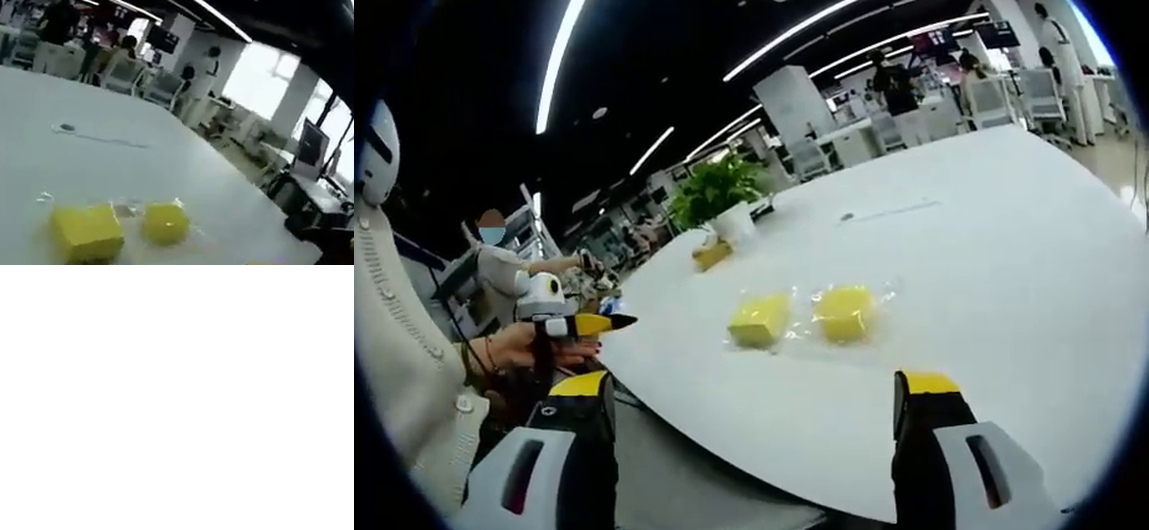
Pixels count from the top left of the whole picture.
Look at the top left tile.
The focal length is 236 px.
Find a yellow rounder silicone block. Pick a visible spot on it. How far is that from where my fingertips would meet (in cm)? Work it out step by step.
Where the fingertips would meet: pixel (146, 253), depth: about 12.4 cm
Yellow rounder silicone block: pixel (166, 221), depth: about 38.6 cm
Ahead = object depth - fingertip depth = 38.6 - 12.4 = 26.2 cm
Right of the fingertips: about 2.9 cm
Down from the fingertips: about 4.7 cm
Total distance = sqrt(ahead^2 + right^2 + down^2) = sqrt(26.2^2 + 2.9^2 + 4.7^2) = 26.8 cm
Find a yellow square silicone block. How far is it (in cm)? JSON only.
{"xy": [87, 230], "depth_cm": 28.5}
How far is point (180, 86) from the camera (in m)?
3.36
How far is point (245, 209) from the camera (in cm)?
64.3
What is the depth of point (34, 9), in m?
4.53
